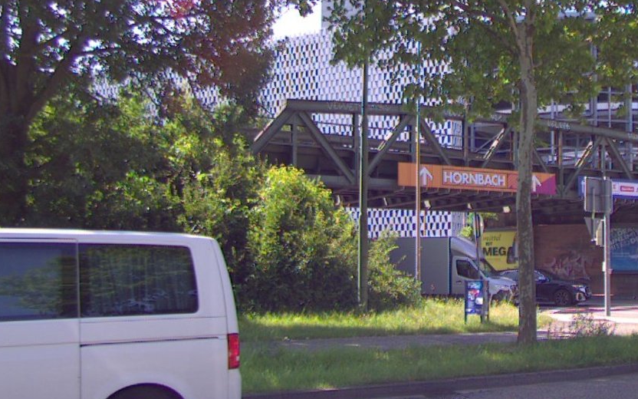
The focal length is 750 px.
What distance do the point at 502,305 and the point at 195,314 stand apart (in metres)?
17.8

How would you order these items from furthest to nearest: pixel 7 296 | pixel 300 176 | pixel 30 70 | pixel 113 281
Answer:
pixel 300 176 → pixel 30 70 → pixel 113 281 → pixel 7 296

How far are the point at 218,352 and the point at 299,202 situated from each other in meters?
20.9

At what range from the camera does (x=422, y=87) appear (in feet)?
51.9

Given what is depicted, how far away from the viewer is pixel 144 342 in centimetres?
604

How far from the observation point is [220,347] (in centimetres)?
628

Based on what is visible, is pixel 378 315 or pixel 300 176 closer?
pixel 378 315

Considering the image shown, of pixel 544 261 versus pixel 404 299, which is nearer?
pixel 404 299

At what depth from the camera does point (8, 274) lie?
5819 millimetres

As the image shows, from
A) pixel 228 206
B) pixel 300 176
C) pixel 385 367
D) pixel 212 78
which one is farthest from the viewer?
pixel 300 176

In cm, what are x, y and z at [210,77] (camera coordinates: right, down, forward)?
(-279, -305, 2045)

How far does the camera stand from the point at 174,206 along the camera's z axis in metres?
23.8

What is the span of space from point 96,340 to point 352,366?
5.33 meters

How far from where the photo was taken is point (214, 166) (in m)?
24.8

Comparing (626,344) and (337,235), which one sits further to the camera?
(337,235)

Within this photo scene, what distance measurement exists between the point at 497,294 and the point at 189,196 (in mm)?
10352

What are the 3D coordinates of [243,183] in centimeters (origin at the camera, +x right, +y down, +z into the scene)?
(-242, -51, 2538)

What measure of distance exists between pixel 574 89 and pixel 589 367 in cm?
828

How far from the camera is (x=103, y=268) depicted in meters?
6.12

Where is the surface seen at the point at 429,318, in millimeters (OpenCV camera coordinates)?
(2909, 2960, 19379)

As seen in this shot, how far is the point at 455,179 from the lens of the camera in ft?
115

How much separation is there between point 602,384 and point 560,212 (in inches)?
1575

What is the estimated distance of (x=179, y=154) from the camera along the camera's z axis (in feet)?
83.1
